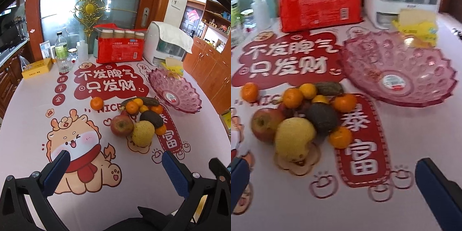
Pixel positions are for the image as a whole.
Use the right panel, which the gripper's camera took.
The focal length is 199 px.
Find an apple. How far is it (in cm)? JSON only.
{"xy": [266, 124], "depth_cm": 32.5}
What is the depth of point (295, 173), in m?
0.32
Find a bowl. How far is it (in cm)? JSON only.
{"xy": [400, 69], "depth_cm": 49.2}
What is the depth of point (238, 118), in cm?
39.7
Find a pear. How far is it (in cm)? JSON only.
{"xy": [294, 138], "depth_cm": 29.4}
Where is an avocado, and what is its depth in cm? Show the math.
Location: (322, 118)
Endpoints: (312, 124), (333, 108)
Span in the image = √((333 - 312)² + (124 - 108)²) = 26 px
Real span ≈ 4.5 cm
Depth = focal length × real span / span in the image = 199 × 4.5 / 26 = 34.4 cm
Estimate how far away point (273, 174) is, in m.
0.32
